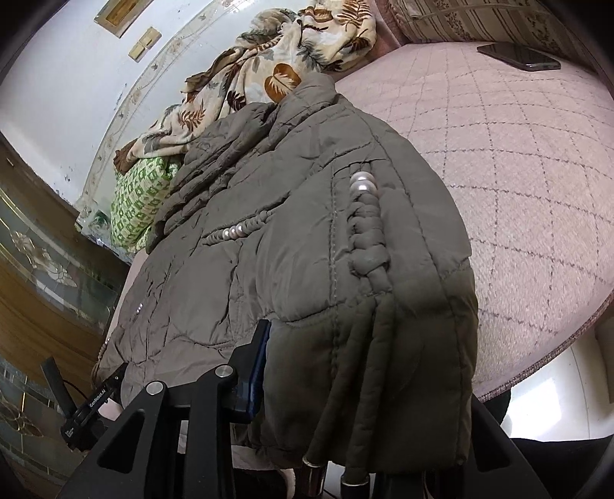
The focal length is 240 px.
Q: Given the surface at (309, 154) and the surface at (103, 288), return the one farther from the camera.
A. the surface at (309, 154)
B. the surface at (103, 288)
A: B
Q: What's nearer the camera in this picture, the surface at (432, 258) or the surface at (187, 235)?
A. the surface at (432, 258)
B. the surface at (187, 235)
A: A
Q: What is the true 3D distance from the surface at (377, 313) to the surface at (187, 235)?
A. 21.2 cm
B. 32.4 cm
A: B
